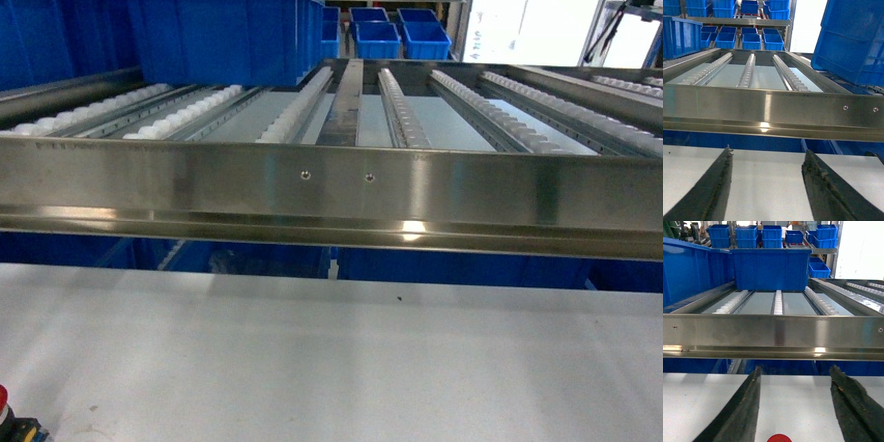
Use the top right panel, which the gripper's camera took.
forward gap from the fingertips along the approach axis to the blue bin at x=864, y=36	36.5 cm.
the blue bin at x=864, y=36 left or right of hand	Right.
